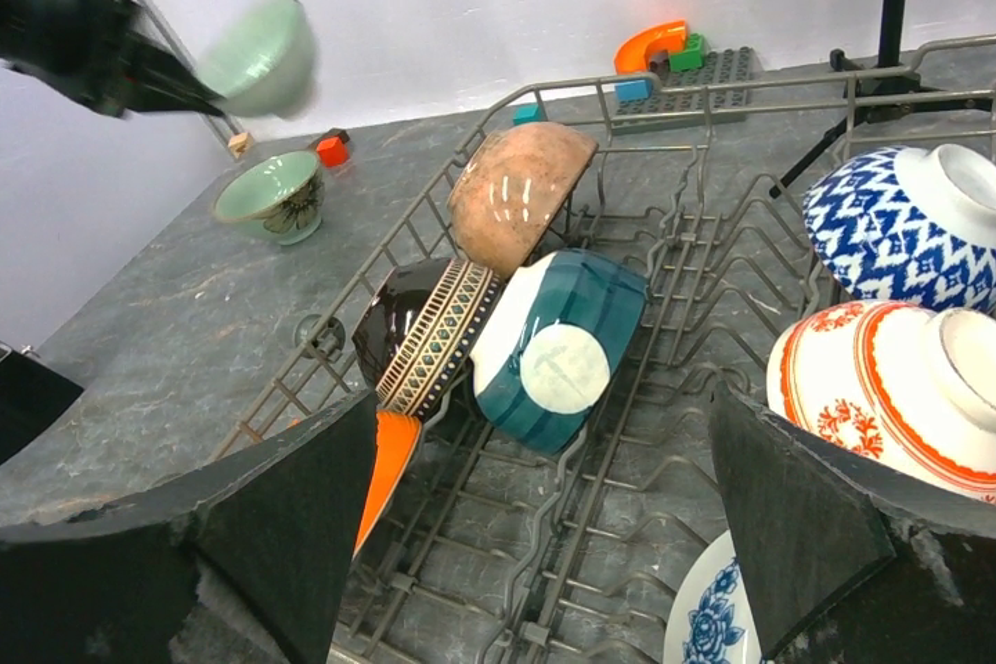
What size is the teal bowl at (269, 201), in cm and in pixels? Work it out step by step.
Actual size ~ 9.8 cm
Edges: (231, 226), (322, 181)
Size in the image = sqrt((322 - 231)**2 + (226 - 181)**2) = 102 px
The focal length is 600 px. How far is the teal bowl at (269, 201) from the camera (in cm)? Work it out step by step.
Depth = focal length * actual size / size in the image = 600 * 9.8 / 102 = 57.6 cm
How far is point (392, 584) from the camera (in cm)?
32.7
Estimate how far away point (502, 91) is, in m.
0.738
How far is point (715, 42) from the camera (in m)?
0.617
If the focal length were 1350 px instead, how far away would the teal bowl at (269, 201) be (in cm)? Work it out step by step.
Depth = focal length * actual size / size in the image = 1350 * 9.8 / 102 = 129.7 cm
